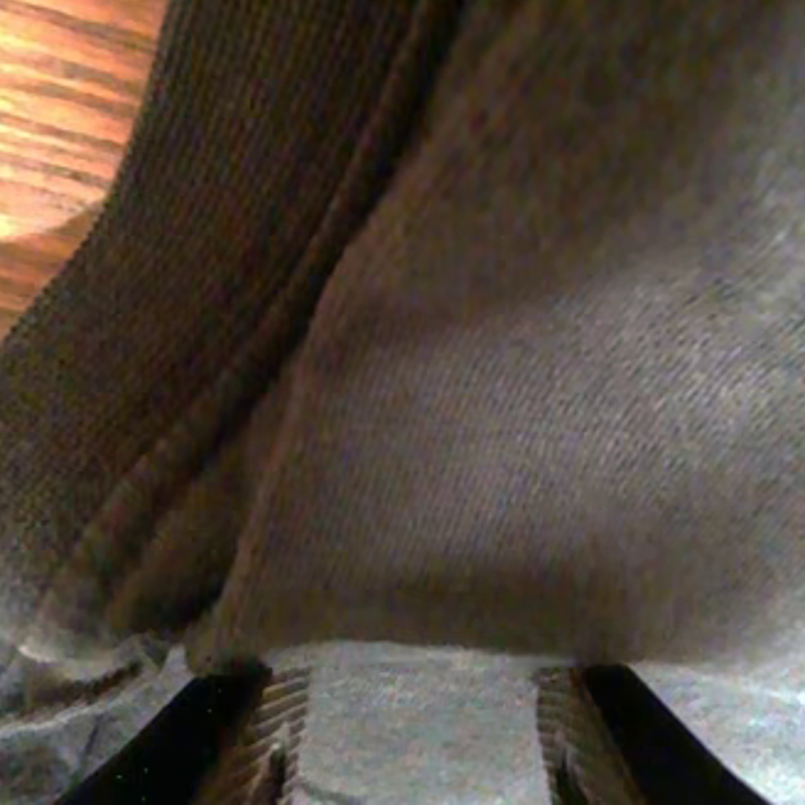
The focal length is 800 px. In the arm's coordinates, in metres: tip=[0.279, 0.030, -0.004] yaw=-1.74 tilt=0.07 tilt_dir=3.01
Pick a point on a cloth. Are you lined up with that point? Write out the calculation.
Cloth: at (614, 327)
Spot straight below the gripper: (422, 647)
Error right in the picture: about 0.019 m
Error up in the picture: about 0.041 m
Picture right, in the arm's axes = (cos(yaw), sin(yaw)) = (cos(-1.74), sin(-1.74)) = (-0.168, -0.986)
Picture up, in the arm's axes = (-sin(yaw), cos(yaw)) = (0.986, -0.168)
Move = error right * picture right + error up * picture up = 0.019 * (-0.168, -0.986) + 0.041 * (0.986, -0.168) = (0.037, -0.026) m
Goal = tip + move = (0.279, 0.030) + (0.037, -0.026) = (0.316, 0.004) m
Distance to move = sqrt(0.037^2 + (-0.026)^2) = 0.045 m
Lined up (within 0.02 m)? 0.045 >= 0.02, so no
